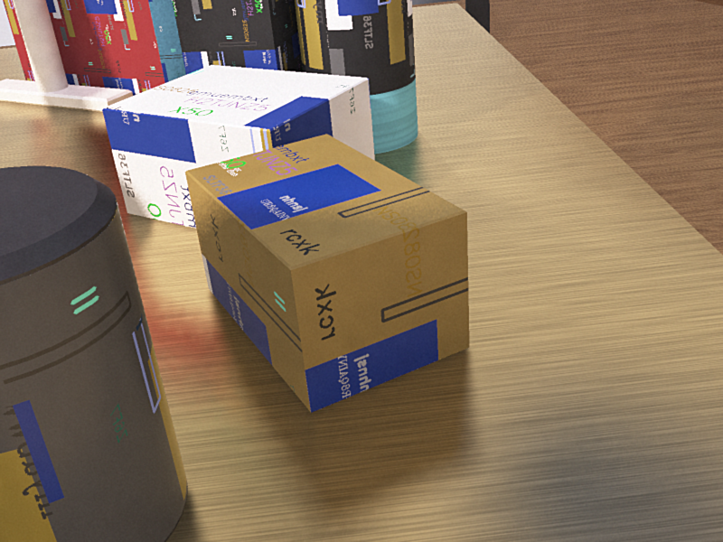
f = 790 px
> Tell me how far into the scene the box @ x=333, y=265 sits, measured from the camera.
272 mm
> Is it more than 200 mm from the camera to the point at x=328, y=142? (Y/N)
Y
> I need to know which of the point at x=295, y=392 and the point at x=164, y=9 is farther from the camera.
the point at x=164, y=9
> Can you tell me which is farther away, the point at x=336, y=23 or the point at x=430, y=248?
the point at x=336, y=23
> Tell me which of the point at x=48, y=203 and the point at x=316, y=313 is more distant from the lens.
the point at x=316, y=313
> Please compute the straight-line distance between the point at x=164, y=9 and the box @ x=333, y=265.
418 mm
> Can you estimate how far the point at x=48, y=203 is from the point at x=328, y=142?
183 mm
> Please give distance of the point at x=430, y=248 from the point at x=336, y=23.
247 mm
